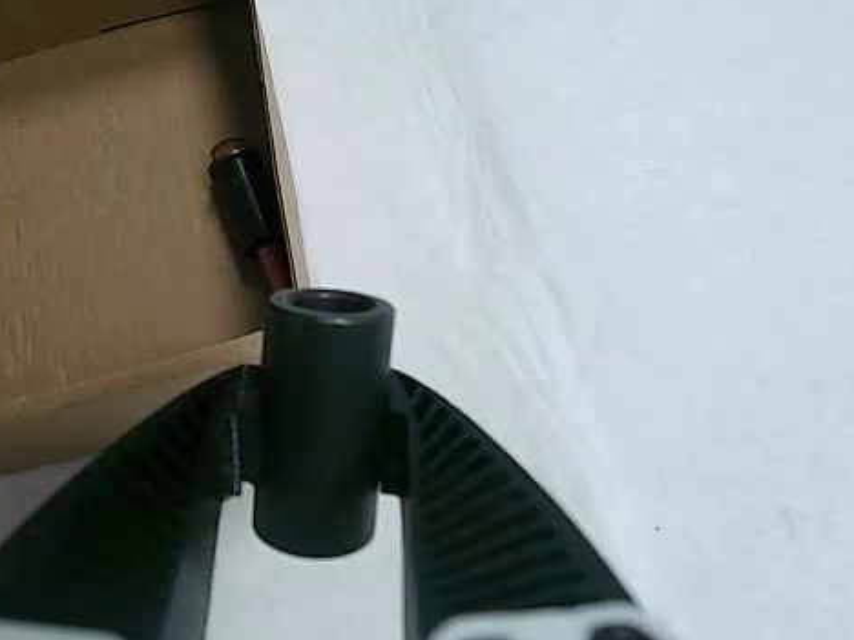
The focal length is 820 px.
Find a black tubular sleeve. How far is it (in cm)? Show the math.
Position in the image: (329, 360)
Opposite edges: (303, 557), (333, 288)
Size in pixels = √((333 − 303)² + (557 − 288)²) = 271 px
True size ≈ 4.4 cm
Distance = focal length × true size / size in pixels = 820 × 4.4 / 271 = 13.3 cm
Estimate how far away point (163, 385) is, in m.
0.228
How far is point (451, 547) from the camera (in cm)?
9.5
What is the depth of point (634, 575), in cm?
24.0
